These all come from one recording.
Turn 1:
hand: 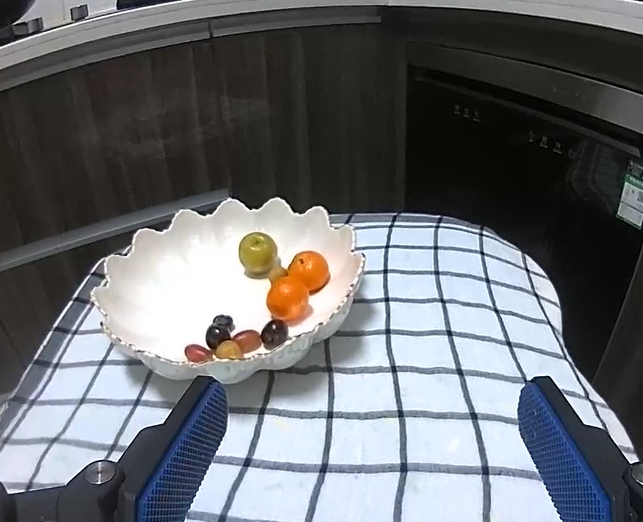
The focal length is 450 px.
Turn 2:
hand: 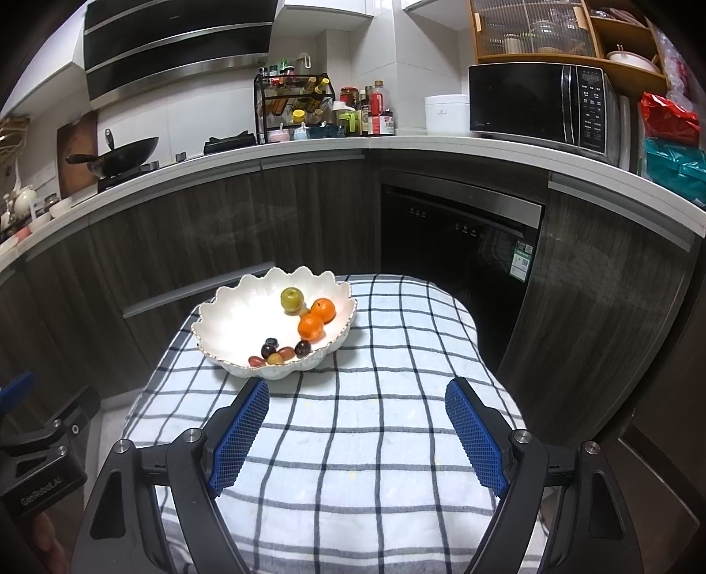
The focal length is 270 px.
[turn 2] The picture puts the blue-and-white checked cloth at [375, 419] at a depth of 327mm.
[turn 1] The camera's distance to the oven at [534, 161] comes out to 642mm.
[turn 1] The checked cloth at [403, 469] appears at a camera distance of 309mm.
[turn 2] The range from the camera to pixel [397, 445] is 290mm.
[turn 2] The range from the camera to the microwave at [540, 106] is 428mm.
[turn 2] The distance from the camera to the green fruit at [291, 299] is 504mm.
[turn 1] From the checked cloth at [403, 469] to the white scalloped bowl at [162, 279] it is 350mm.
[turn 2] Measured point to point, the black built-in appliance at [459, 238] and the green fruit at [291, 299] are 452mm apart.
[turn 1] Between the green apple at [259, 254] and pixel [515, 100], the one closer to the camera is the green apple at [259, 254].
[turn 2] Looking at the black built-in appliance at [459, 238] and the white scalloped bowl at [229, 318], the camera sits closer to the white scalloped bowl.
